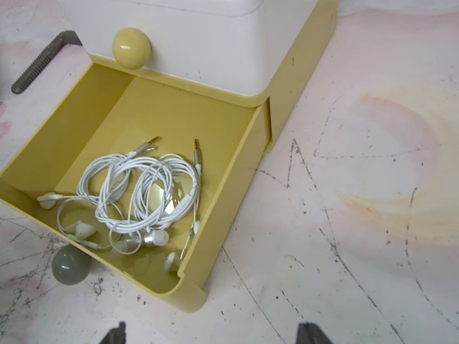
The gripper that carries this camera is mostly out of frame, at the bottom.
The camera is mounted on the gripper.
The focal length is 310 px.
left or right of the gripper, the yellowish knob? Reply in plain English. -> Left.
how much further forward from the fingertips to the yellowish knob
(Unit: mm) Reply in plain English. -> 177 mm more.
